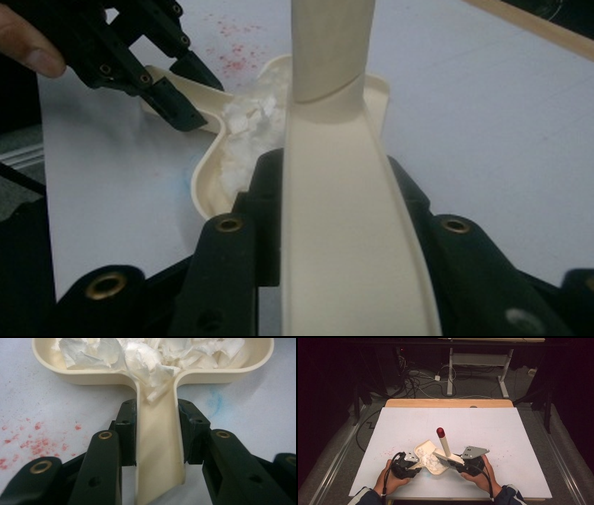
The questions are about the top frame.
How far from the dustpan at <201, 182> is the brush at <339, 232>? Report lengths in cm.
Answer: Estimated: 13.3 centimeters.
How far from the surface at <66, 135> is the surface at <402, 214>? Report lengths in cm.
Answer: Estimated: 26.2 centimeters.
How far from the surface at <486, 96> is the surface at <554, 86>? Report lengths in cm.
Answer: Estimated: 7.5 centimeters.
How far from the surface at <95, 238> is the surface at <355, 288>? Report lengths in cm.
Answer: Estimated: 17.9 centimeters.
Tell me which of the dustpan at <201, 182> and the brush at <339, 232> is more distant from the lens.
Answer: That would be the dustpan.
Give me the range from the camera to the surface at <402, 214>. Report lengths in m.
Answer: Its depth is about 0.076 meters.
